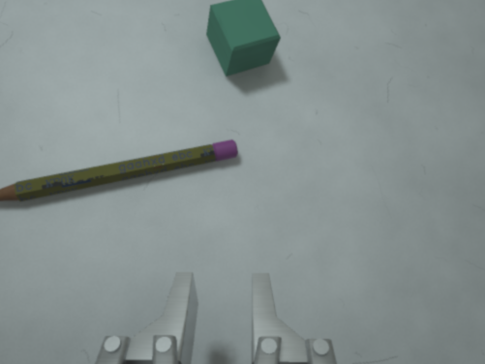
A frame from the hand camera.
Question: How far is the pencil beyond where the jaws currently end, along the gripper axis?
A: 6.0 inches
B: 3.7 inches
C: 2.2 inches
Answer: C

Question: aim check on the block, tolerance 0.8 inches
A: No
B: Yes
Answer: A

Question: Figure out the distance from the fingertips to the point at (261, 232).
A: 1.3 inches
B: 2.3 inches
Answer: B

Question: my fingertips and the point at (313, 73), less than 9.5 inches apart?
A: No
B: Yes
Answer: B

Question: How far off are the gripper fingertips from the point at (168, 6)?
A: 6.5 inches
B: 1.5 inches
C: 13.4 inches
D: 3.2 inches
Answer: A

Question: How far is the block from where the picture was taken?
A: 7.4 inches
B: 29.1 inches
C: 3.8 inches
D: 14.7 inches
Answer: A

